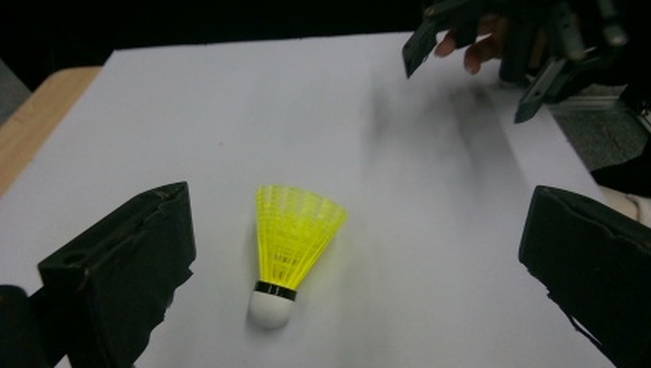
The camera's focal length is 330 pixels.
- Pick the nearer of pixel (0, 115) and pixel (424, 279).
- pixel (424, 279)
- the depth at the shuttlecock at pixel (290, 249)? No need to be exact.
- approx. 203 mm
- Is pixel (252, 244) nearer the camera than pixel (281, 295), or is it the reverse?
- pixel (281, 295)
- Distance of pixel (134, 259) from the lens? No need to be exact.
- approx. 65 mm
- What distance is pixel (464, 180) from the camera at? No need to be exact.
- approx. 275 mm
